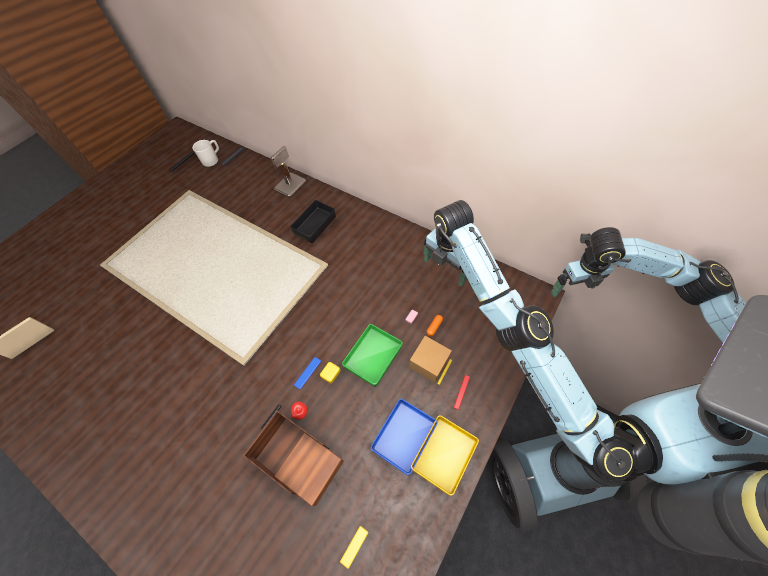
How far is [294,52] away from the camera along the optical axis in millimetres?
1249

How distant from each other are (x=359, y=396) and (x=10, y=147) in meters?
4.081

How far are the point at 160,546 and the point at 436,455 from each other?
0.829 meters

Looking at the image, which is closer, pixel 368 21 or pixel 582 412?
pixel 582 412

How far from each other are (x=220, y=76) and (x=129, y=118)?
0.719 metres

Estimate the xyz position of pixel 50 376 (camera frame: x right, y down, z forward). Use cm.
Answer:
(-119.4, 31.7, 132.6)

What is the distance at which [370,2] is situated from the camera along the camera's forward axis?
975 mm

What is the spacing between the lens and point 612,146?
915 millimetres

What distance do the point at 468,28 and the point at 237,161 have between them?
135.1 centimetres

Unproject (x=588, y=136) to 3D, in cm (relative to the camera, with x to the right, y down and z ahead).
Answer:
(51.2, -38.0, 92.8)

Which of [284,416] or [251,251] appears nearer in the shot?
[284,416]

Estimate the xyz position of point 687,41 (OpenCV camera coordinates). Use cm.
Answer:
(57.1, -46.4, 69.7)

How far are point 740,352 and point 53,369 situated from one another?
1948 mm

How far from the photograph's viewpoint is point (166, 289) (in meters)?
1.483

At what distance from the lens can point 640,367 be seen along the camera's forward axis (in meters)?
1.506

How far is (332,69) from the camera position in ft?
3.985

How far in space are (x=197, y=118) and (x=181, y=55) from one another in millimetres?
383

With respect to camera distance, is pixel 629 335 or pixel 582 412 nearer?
pixel 582 412

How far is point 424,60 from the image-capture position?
3.330 feet

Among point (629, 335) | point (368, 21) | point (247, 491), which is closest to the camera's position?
point (368, 21)

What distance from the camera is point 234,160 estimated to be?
186.7cm

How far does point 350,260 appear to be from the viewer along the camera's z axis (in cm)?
152.2

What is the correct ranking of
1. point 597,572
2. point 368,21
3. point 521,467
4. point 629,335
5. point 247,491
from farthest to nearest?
point 597,572 > point 521,467 > point 629,335 > point 247,491 > point 368,21
